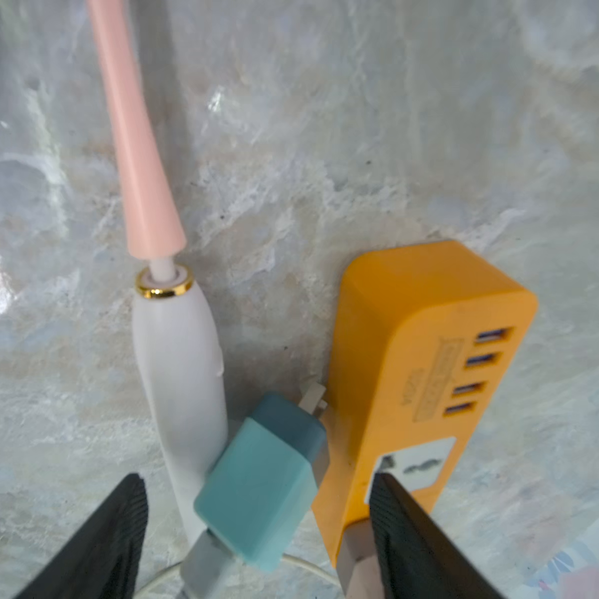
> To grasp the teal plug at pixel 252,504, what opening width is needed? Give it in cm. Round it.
3
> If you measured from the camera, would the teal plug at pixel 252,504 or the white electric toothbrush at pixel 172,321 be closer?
white electric toothbrush
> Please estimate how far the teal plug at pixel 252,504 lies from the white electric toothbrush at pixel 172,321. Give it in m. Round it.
0.06
